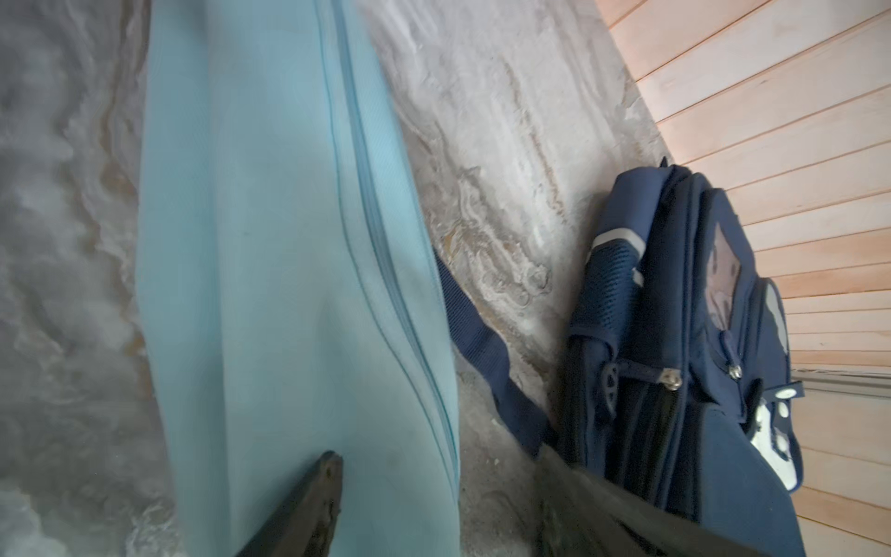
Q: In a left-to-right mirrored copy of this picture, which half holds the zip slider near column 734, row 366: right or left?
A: left
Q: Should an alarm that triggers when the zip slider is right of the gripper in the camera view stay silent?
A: no
